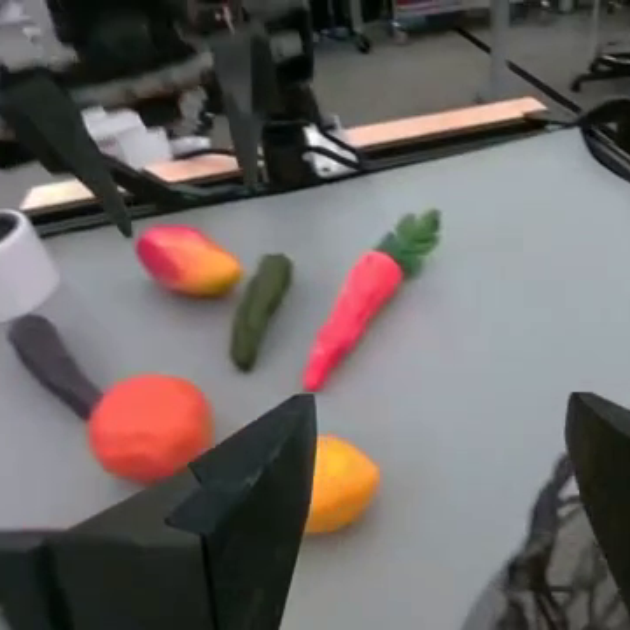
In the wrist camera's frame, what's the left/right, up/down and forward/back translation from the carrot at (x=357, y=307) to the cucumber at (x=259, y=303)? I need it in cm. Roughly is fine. 8 left, 0 up and 2 forward
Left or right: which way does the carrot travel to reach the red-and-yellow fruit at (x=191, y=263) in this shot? left
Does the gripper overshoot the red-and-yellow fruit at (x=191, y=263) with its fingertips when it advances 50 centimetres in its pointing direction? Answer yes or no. Yes
